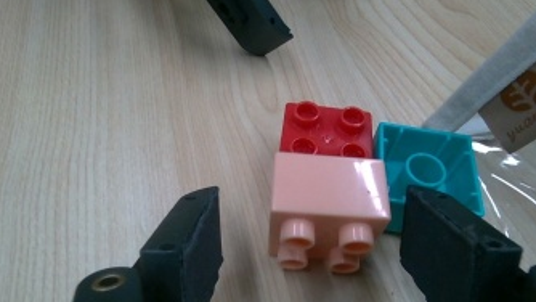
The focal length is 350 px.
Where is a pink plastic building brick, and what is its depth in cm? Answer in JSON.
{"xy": [331, 214], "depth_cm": 8.9}
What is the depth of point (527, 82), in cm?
10.2
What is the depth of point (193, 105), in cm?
14.9
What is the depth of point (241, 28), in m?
0.15
